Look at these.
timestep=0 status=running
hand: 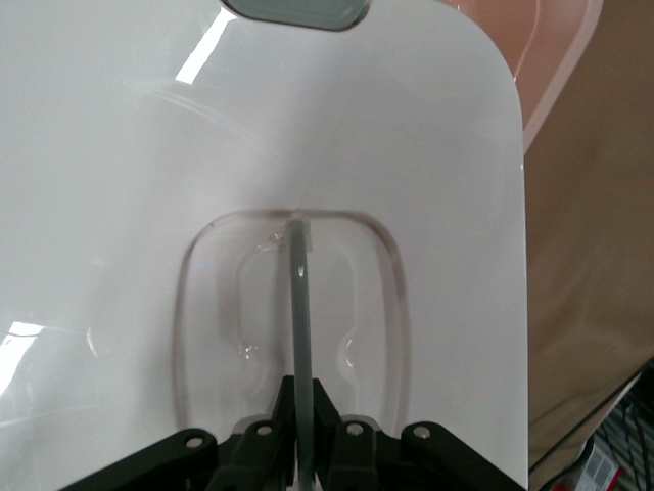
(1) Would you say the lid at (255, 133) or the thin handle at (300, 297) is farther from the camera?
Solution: lid
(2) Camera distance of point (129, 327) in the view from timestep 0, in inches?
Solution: 7.1
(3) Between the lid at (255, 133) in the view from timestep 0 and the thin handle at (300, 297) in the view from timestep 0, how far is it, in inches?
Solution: 3.5
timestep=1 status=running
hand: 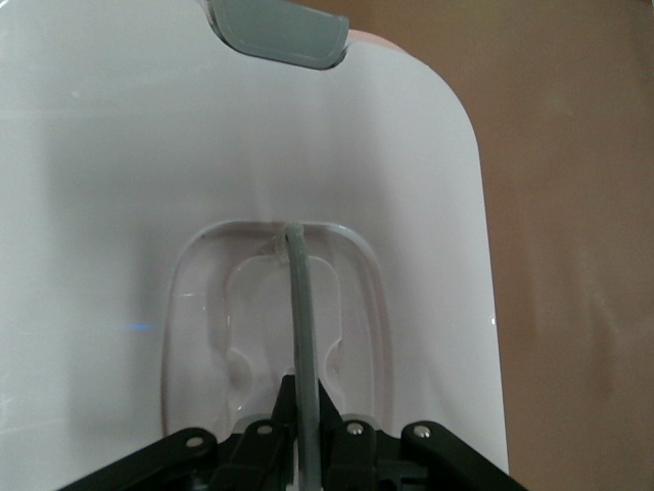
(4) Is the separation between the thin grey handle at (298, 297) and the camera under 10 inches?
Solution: Yes
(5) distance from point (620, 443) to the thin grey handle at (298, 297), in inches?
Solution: 21.6
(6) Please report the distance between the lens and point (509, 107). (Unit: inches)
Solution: 18.0
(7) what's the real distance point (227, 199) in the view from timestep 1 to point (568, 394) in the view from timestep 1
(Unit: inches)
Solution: 18.5
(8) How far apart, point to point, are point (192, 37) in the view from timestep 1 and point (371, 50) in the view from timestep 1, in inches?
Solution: 3.5
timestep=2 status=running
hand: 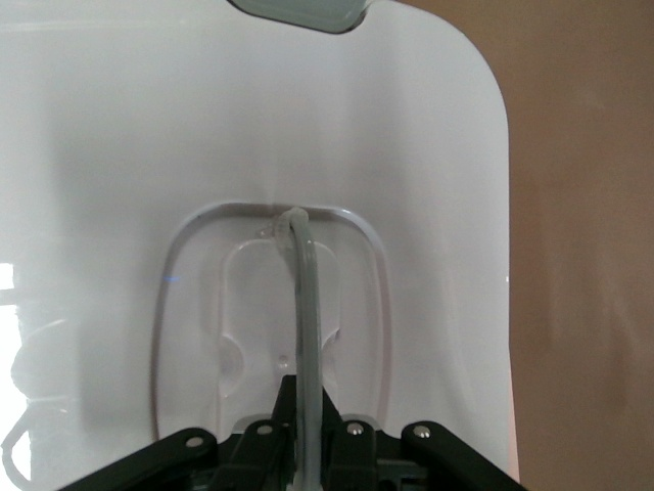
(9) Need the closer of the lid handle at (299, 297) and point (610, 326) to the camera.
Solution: lid handle at (299, 297)
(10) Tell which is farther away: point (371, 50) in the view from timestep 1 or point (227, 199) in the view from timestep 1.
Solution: point (371, 50) in the view from timestep 1
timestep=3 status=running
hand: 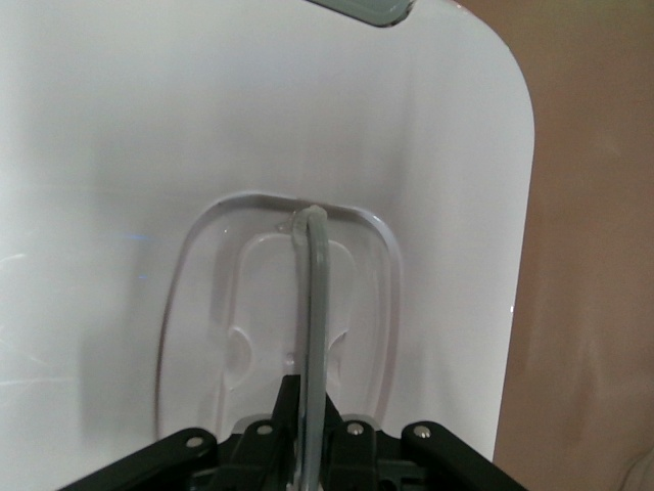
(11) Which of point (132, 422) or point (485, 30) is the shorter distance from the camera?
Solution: point (132, 422)
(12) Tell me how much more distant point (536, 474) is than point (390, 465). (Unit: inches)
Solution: 13.9
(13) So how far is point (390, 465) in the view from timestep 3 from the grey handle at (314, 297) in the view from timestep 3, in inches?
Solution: 2.0
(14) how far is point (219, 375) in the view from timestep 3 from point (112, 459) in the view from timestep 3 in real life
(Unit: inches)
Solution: 1.7
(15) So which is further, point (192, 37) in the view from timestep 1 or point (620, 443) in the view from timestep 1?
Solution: point (620, 443) in the view from timestep 1
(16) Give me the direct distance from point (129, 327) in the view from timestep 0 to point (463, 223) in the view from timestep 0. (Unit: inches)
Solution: 7.7
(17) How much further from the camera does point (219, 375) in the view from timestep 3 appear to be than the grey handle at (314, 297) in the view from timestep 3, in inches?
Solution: 1.0
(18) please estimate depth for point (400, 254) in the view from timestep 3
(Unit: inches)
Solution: 6.8
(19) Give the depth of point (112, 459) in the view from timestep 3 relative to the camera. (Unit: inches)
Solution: 5.3
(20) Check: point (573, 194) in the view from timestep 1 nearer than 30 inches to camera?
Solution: Yes
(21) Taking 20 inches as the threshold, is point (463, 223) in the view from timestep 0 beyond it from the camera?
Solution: No
